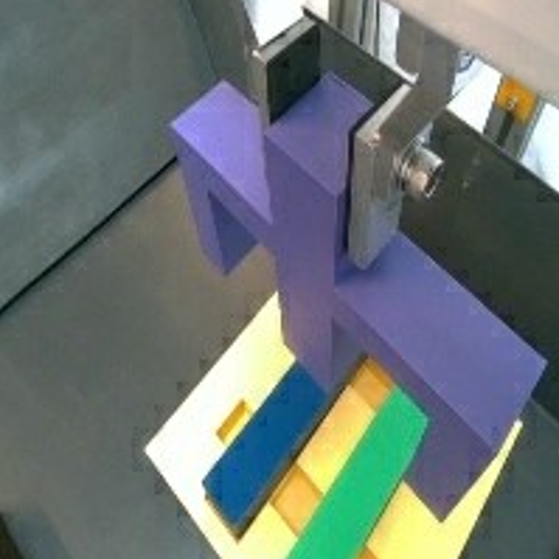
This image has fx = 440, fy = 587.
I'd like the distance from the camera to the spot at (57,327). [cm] approx. 48.4 centimetres
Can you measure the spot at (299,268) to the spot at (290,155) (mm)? approx. 41 millimetres
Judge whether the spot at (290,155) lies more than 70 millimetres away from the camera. yes
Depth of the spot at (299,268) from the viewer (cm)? approx. 16.7 centimetres
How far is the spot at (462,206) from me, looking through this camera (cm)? approx. 41.5 centimetres
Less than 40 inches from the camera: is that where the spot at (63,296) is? yes
